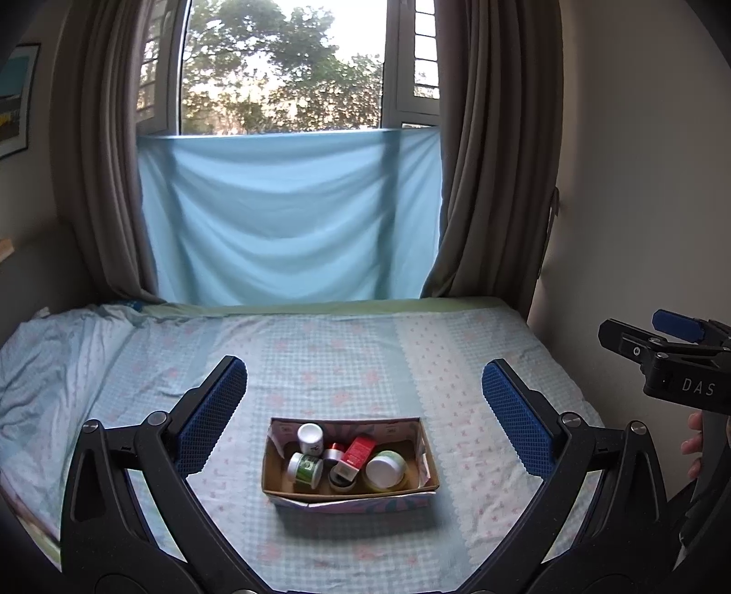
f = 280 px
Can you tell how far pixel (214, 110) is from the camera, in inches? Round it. It's 33 in away.
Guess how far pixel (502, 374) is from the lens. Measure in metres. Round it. 0.10 m.
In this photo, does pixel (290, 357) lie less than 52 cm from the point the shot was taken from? No
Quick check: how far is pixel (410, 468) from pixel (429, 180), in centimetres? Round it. Roughly 98 cm in a straight line.
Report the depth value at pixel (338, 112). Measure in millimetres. 923 mm, roughly.
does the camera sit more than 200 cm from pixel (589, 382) No
